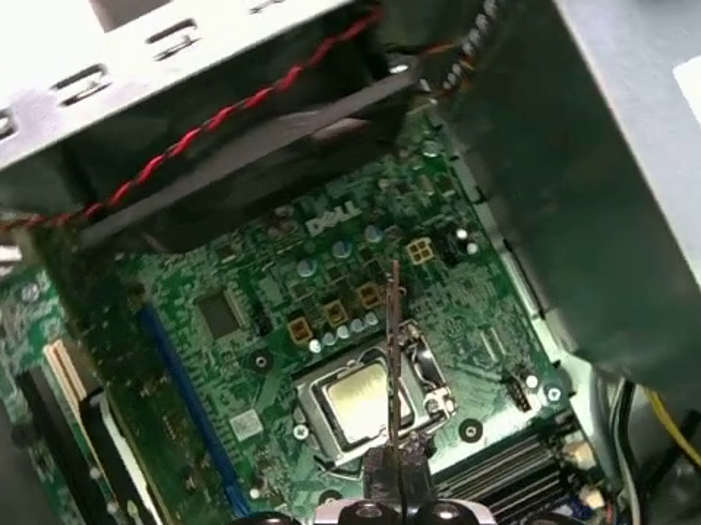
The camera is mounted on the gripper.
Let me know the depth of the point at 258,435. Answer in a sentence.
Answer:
The z-distance from the camera to the point at 258,435 is 0.281 m.
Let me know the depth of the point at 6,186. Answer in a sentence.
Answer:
The z-distance from the camera to the point at 6,186 is 0.135 m.
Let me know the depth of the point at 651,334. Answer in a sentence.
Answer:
The z-distance from the camera to the point at 651,334 is 0.177 m.
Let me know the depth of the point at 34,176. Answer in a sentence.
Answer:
The z-distance from the camera to the point at 34,176 is 0.138 m.
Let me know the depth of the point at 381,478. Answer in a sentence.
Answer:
The z-distance from the camera to the point at 381,478 is 0.140 m.
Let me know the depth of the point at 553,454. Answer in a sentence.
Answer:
The z-distance from the camera to the point at 553,454 is 0.275 m.
